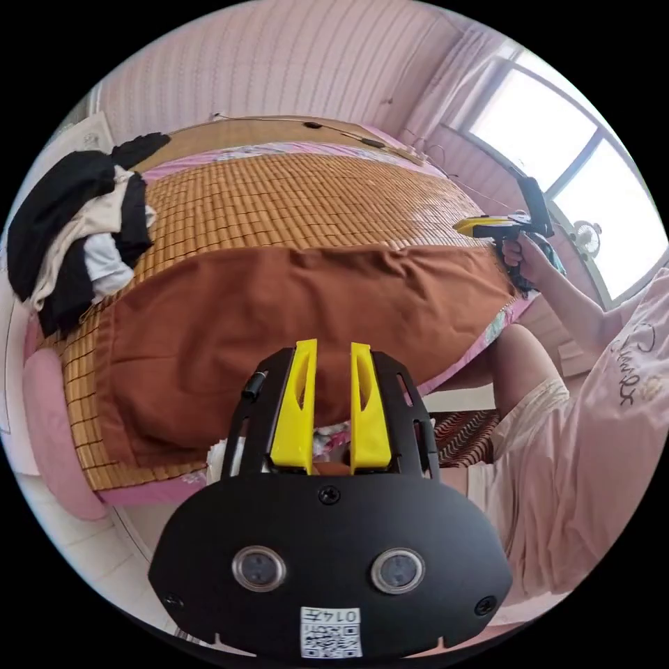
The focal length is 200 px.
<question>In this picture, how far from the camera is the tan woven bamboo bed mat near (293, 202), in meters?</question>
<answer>About 0.430 m</answer>
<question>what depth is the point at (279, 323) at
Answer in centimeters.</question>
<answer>About 29.1 cm</answer>
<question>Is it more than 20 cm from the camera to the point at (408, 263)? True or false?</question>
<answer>True</answer>
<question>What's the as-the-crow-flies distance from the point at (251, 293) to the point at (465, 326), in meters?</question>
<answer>About 0.440 m</answer>
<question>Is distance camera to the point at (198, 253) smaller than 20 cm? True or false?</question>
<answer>False</answer>
